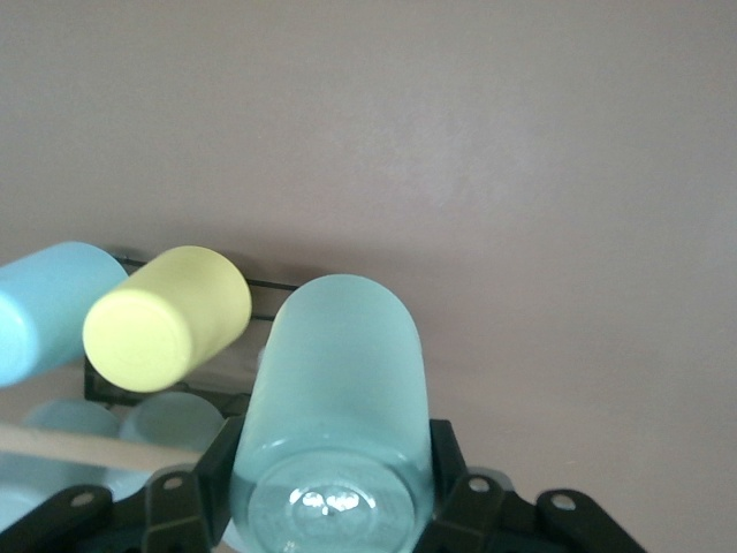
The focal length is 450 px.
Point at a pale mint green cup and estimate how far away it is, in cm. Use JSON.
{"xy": [334, 466], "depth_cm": 11.1}
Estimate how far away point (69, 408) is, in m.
0.304
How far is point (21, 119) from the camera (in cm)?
36.0
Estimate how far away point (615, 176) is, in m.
0.370
